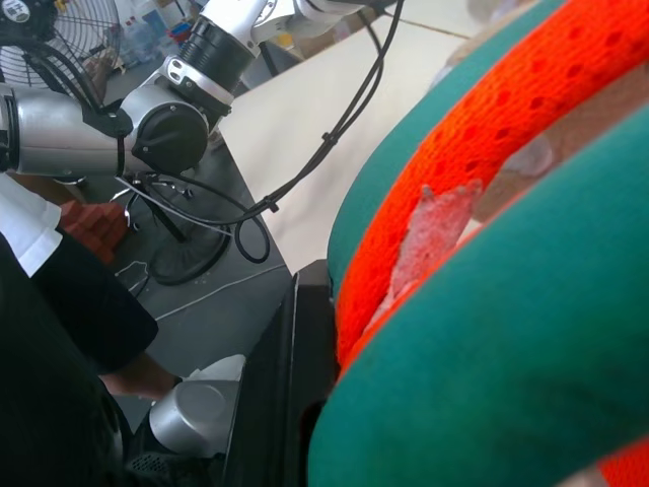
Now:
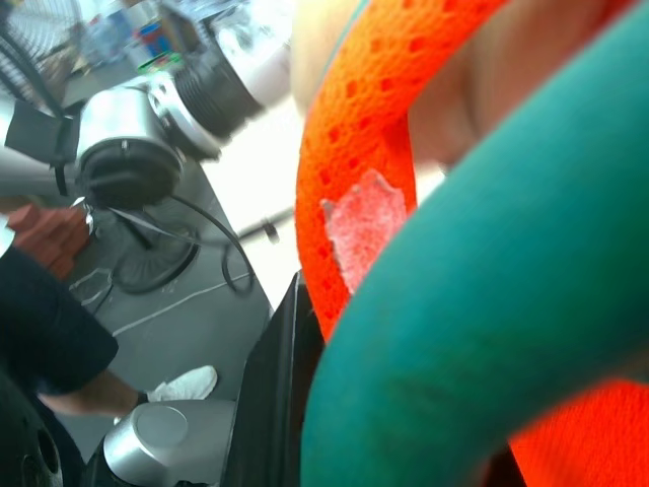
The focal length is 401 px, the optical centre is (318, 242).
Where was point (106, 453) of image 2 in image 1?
[152, 423]
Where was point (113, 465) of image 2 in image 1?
[158, 434]
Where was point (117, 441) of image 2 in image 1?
[161, 414]
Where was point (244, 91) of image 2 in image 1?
moved
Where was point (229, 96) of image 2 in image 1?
moved
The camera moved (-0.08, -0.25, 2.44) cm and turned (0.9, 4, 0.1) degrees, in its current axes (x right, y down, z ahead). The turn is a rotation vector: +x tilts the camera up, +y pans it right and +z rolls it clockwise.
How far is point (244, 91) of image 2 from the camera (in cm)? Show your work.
Same point in image 1: it moved, so can't triangulate
Depth ≈ 24.4 cm
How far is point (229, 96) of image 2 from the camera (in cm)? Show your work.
Same point in image 1: it moved, so can't triangulate
Depth ≈ 24.6 cm
